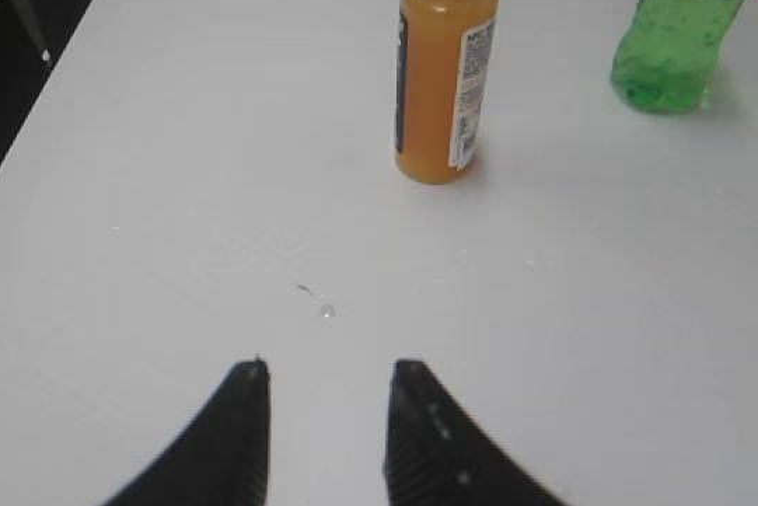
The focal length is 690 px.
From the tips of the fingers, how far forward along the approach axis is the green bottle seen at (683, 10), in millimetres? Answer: 332 millimetres
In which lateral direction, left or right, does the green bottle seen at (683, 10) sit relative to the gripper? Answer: right
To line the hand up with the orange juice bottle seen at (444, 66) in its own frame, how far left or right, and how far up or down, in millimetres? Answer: 67 millimetres right / 25 millimetres up
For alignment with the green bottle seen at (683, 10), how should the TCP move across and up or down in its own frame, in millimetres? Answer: 215 millimetres right / 50 millimetres up
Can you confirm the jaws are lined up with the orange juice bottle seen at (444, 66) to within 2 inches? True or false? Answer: false
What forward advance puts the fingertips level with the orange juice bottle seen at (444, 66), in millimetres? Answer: 276 millimetres
